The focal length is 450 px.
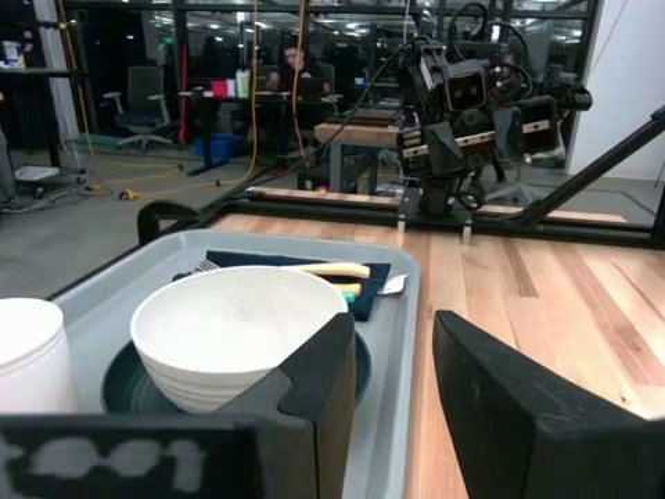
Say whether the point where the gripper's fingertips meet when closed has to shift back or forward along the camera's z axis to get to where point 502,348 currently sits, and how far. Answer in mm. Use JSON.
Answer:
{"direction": "back", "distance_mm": 27}

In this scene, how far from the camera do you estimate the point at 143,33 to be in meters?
4.655

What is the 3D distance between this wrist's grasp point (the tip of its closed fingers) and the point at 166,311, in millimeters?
273

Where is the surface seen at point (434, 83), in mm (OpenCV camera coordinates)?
(124, -201, 540)

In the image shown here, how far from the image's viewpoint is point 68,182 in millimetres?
3992

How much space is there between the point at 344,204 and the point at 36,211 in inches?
131.83

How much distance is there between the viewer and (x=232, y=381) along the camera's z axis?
0.258 metres

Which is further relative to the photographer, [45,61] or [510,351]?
[45,61]

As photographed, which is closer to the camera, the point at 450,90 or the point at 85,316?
the point at 85,316

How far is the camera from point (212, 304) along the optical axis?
374 mm

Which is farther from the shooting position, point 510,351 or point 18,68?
point 18,68

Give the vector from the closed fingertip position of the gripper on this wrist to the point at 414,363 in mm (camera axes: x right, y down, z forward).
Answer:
(58, 82, 290)

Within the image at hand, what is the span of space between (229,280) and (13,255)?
9.294 feet

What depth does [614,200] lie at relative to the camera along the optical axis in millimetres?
3440

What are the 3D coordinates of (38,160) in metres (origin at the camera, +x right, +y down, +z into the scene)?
(-2.612, -0.795, 4.122)

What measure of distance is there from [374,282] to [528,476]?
46.9 centimetres

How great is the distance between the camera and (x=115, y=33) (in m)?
4.561

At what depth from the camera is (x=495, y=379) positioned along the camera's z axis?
0.230 feet

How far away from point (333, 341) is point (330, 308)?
26.2cm

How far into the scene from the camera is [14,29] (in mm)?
3606

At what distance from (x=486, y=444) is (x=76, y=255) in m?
2.976

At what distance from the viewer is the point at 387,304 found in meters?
0.496

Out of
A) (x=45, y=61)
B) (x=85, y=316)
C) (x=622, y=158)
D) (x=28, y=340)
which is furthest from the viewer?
(x=45, y=61)

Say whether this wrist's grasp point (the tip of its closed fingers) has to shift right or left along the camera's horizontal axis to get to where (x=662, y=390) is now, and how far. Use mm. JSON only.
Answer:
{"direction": "right", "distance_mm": 267}

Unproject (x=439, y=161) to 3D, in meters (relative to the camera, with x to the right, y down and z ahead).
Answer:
(0.127, -0.104, 0.524)

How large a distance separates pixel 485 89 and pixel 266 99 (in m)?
3.570

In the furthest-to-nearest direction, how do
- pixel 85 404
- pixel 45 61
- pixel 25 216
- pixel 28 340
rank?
pixel 45 61, pixel 25 216, pixel 85 404, pixel 28 340
